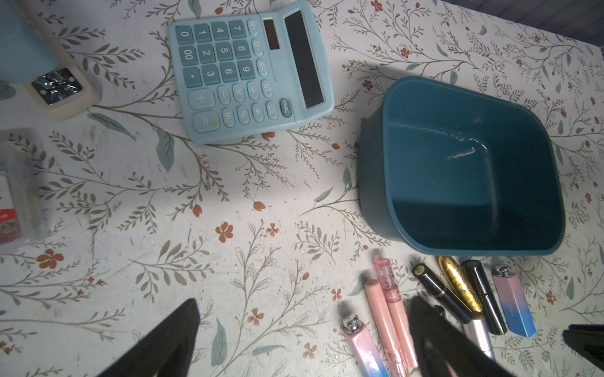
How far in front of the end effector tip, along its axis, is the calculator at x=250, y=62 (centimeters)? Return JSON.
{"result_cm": 18.0}
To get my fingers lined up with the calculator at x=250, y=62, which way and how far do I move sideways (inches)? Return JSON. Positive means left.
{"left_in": 2.0}
